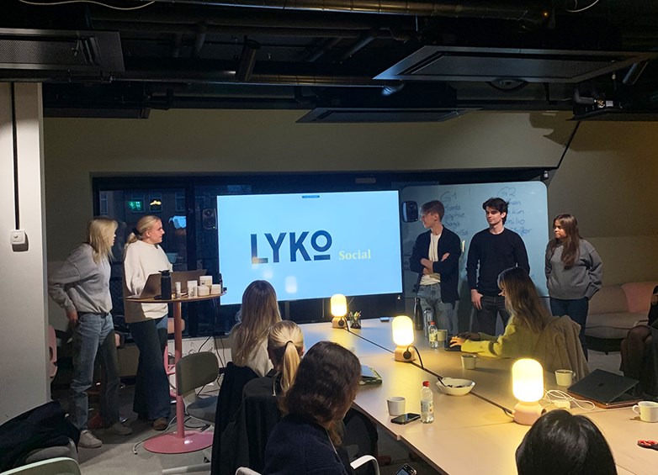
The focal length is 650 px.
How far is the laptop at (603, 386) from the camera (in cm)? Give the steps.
Endpoints: (575, 382), (638, 401)
Real size ≈ 27.5 cm
Apparent size = sqrt((638 - 575)^2 + (401 - 382)^2) = 66 px
Depth = focal length * real size / apparent size = 650 * 27.5 / 66 = 270.8 cm
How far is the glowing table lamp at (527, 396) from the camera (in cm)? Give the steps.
Endpoints: (526, 358), (529, 425)
Real size ≈ 27.0 cm
Apparent size = sqrt((529 - 526)^2 + (425 - 358)^2) = 67 px
Depth = focal length * real size / apparent size = 650 * 27.0 / 67 = 261.9 cm
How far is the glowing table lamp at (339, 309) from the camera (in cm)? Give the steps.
Endpoints: (338, 293), (339, 328)
Real size ≈ 27.0 cm
Apparent size = sqrt((339 - 338)^2 + (328 - 293)^2) = 35 px
Depth = focal length * real size / apparent size = 650 * 27.0 / 35 = 501.4 cm
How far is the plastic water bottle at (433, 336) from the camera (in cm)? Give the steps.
Endpoints: (431, 321), (433, 348)
Real size ≈ 16.7 cm
Apparent size = sqrt((433 - 431)^2 + (348 - 321)^2) = 27 px
Depth = focal length * real size / apparent size = 650 * 16.7 / 27 = 402.0 cm
